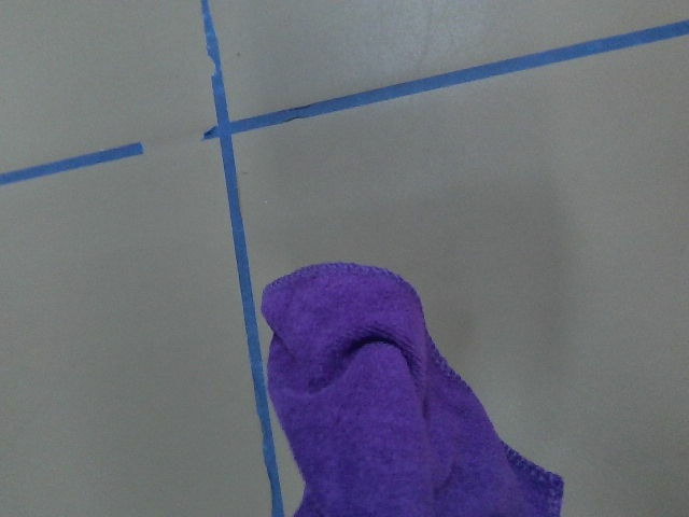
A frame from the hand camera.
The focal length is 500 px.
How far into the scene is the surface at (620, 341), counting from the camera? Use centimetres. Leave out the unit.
34.1

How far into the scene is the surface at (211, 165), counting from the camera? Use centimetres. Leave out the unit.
39.8

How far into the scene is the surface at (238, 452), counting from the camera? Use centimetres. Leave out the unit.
38.3

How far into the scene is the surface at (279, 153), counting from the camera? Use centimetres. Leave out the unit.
38.9

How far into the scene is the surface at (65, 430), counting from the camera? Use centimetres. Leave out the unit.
40.9

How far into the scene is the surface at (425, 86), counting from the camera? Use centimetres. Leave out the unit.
37.2

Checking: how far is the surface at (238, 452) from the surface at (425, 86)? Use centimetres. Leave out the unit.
31.3

